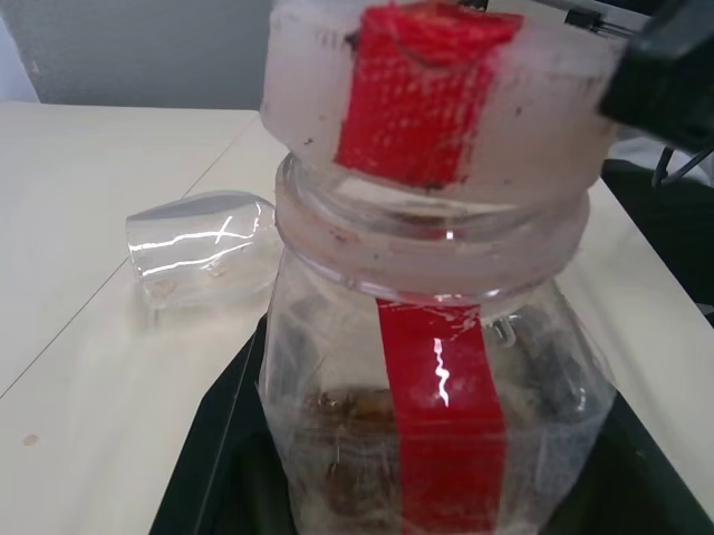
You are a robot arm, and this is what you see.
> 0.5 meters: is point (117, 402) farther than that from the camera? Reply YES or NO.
NO
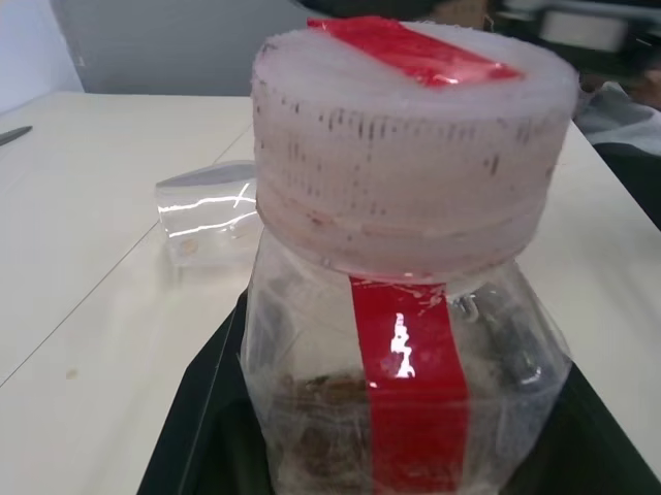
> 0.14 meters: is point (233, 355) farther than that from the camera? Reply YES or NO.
NO
